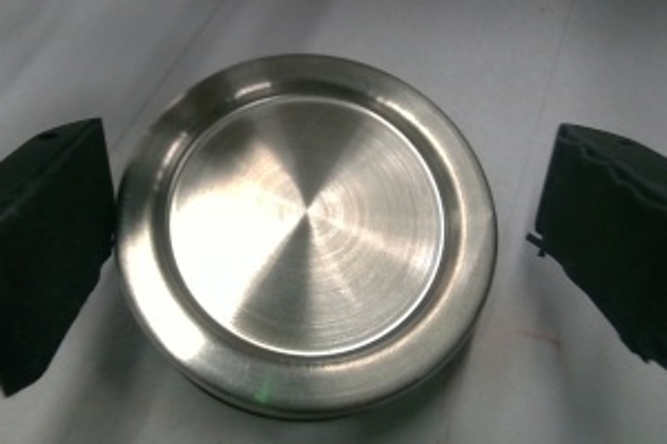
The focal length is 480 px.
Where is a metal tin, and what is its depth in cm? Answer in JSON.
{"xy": [308, 233], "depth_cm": 9.2}
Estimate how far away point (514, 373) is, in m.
0.10
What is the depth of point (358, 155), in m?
0.10
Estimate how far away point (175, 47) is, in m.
0.13
